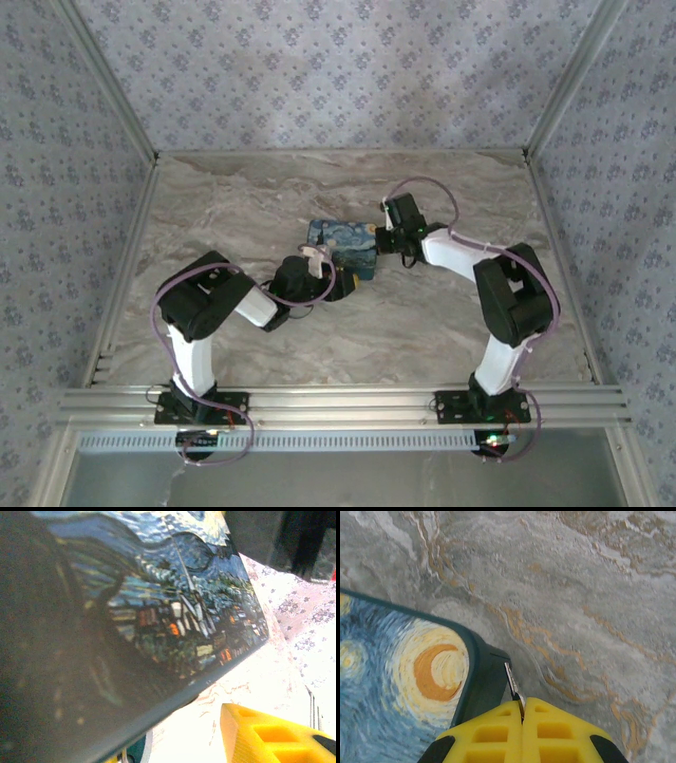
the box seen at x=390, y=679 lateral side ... Left
